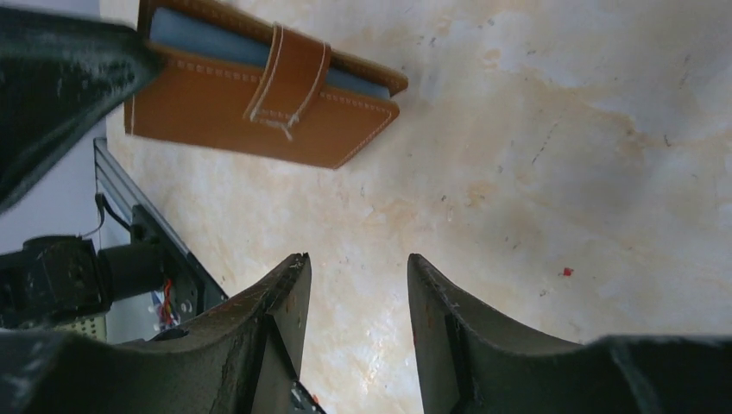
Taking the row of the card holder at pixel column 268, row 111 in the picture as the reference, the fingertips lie below it.
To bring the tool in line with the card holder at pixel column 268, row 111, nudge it left.
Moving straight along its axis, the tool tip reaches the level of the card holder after 4 cm.
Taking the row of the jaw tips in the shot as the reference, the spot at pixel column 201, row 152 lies above it.
